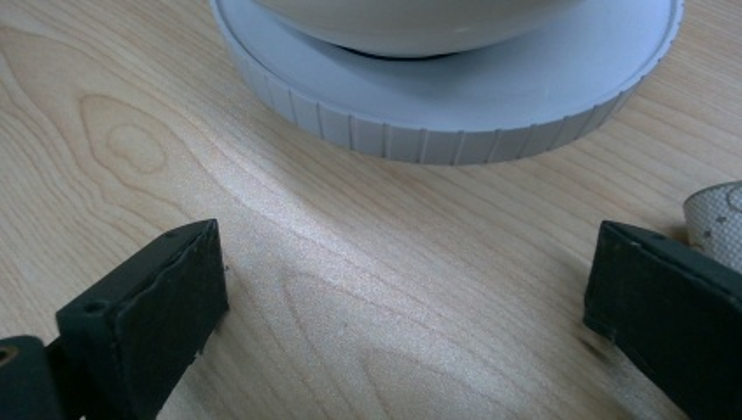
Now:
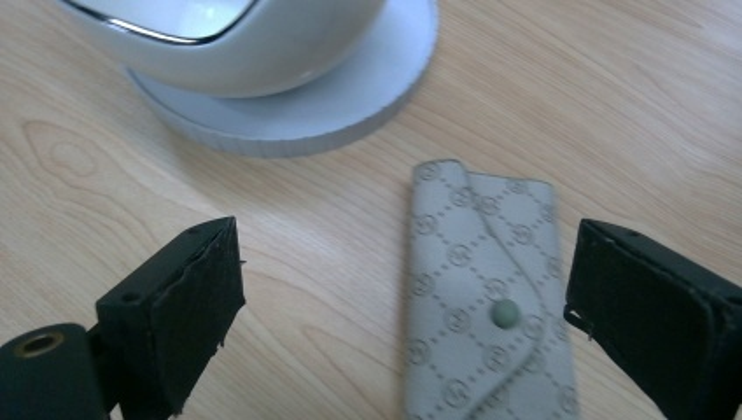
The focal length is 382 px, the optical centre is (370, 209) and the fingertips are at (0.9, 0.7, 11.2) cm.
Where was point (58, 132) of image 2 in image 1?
[123, 110]
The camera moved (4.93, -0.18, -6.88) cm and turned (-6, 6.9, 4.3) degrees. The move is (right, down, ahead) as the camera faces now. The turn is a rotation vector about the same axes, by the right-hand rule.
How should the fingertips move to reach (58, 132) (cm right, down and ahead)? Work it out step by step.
Match in image 1: (123, 110)
Lens distortion: small
With the camera's turn undone = (123, 110) rotated by (6, -6.9, -4.3) degrees = (32, 78)
Shift in y = 78 - 132 = -54 px
Pixels from centre = 78 - 209 = -131 px
Depth = (focal length * move down - pixels from centre * move ahead) / shift = (382 * (-0.18) - (-131) * (-6.88)) / (-54) = (-68.76 - 901.28) / (-54) = -970.04 / (-54) = 18.0 cm
Right of the camera ~ -14.9 cm
Down from the camera ~ -3.7 cm
Offset = (right, down, depth) - fingertips = (-14.9, -3.7, 18.0) - (0.9, 0.7, 11.2) = (-15.8, -4.4, 6.8) cm
Between the fingers? no
